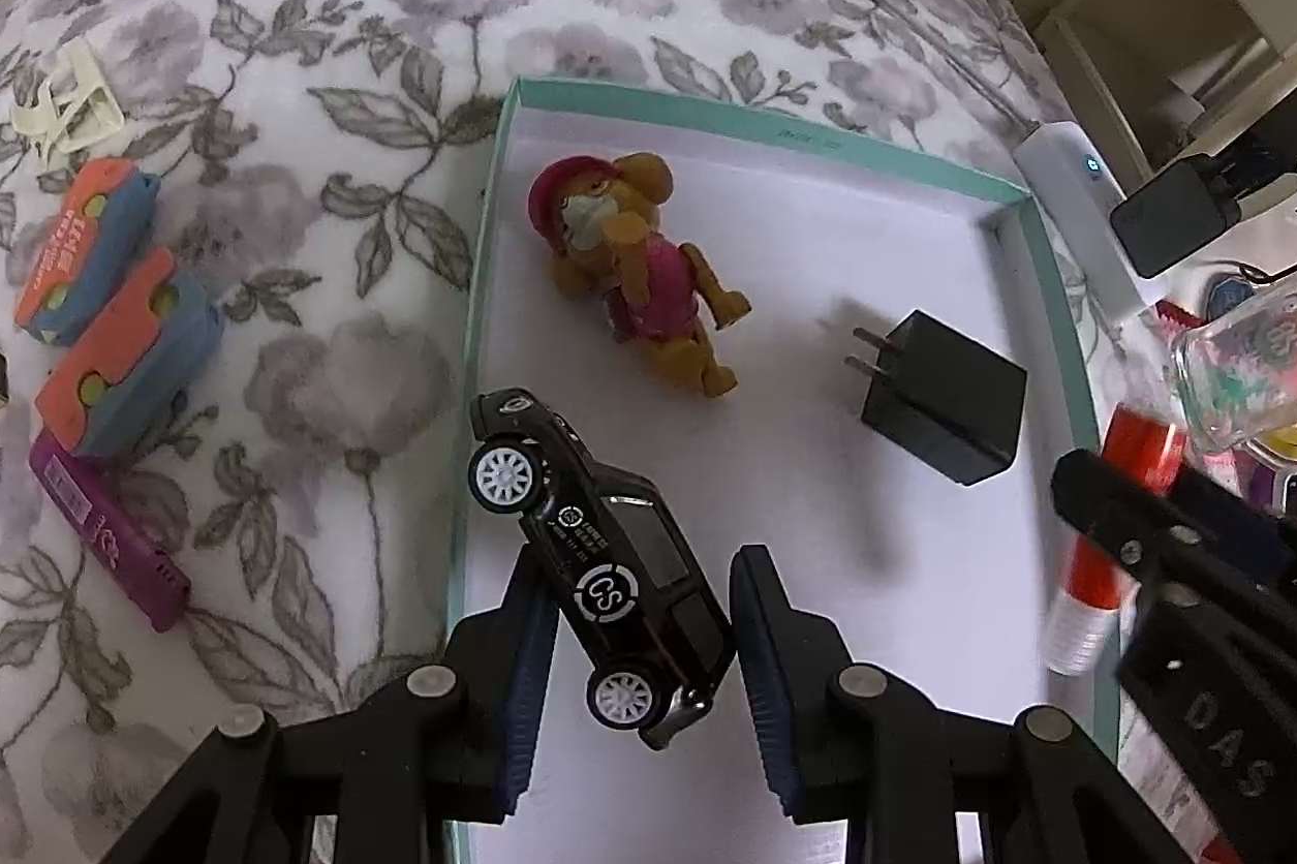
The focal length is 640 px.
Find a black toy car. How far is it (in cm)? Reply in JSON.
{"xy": [600, 550], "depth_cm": 10.4}
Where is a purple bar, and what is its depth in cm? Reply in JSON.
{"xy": [110, 529], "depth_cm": 13.7}
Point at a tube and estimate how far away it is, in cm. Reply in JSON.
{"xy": [1091, 591], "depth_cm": 12.7}
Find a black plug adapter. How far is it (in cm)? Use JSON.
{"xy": [942, 395], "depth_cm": 19.0}
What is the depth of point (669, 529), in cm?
11.0
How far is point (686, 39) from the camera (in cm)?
26.0
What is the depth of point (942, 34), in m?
0.323
